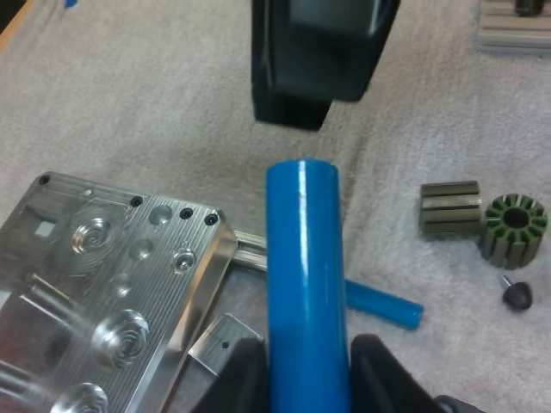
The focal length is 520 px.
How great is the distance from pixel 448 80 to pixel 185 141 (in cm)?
25.7

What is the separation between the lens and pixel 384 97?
0.49 m

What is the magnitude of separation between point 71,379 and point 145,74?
355 millimetres

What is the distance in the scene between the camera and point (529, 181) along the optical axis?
417 millimetres

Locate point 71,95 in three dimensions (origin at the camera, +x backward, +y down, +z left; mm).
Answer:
(-591, -135, 240)

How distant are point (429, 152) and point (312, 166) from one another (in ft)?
1.22

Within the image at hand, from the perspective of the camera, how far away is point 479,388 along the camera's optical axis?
13.61 inches

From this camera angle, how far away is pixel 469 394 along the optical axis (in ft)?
1.13

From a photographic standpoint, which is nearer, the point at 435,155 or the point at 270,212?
the point at 270,212

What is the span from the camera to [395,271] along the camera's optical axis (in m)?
0.40

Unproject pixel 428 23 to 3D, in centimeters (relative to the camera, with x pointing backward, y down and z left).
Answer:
(-53.2, -19.4, -14.3)

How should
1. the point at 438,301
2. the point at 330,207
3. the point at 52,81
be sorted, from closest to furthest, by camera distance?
the point at 330,207 → the point at 438,301 → the point at 52,81

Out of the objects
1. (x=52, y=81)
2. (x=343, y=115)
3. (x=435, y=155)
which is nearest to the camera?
(x=435, y=155)

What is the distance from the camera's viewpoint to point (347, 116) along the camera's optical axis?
0.49 m

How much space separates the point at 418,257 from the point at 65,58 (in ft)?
1.58

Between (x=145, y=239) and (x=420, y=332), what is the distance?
21.2cm

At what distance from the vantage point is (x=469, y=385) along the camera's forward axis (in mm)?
348

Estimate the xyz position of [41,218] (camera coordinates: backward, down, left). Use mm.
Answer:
(-425, 2, 197)

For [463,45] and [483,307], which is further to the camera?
[463,45]

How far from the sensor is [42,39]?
66.0 cm

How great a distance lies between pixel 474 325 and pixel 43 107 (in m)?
0.50

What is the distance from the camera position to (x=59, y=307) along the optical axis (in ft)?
1.19

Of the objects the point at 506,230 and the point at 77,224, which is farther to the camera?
the point at 77,224
